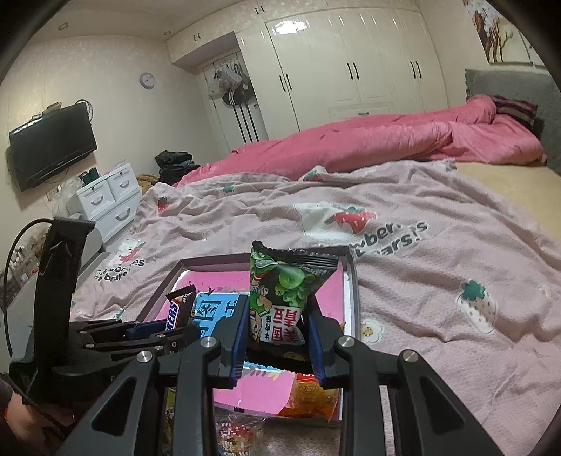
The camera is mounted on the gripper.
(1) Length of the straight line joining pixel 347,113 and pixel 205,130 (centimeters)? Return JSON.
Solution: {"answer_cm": 205.9}
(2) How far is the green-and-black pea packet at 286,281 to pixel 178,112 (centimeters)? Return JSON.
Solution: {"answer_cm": 306.4}
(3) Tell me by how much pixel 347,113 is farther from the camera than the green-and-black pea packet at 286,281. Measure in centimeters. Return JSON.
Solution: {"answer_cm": 195.0}
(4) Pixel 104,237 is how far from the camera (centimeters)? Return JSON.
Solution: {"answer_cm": 110.3}
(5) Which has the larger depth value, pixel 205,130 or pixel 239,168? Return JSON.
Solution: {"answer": "pixel 205,130"}
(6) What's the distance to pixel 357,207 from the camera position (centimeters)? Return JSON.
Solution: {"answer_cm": 39.3}
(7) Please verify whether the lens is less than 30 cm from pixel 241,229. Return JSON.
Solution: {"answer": false}
